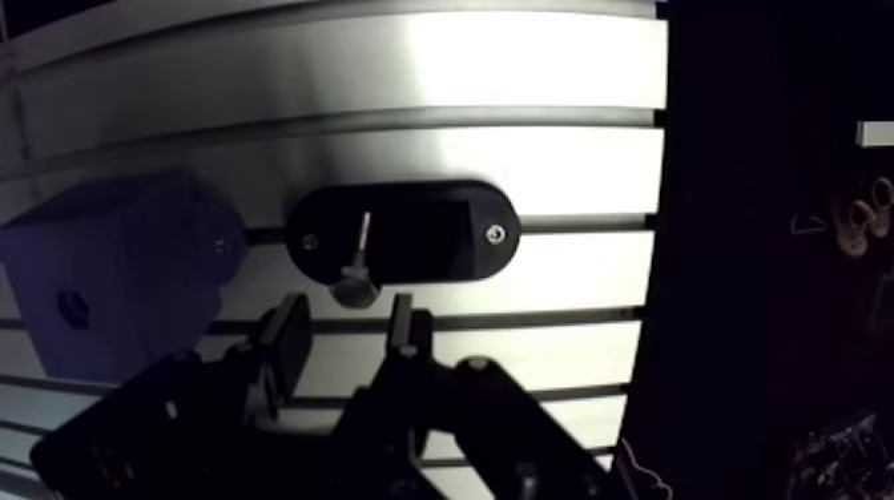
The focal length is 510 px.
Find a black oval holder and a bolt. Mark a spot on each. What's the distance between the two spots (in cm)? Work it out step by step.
Black oval holder: at (445, 226), depth ≈ 21.5 cm
Bolt: at (495, 233), depth ≈ 21.9 cm
Gap in the image plane ≈ 2.2 cm
Depth gap = 21.9 - 21.5 = 0.4 cm
Total distance = √(gap in the image plane² + depth gap²) = √(2.2² + 0.4²) = 2.2 cm
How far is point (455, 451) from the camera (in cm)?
28.6
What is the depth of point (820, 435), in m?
1.543
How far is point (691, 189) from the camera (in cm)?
123.7
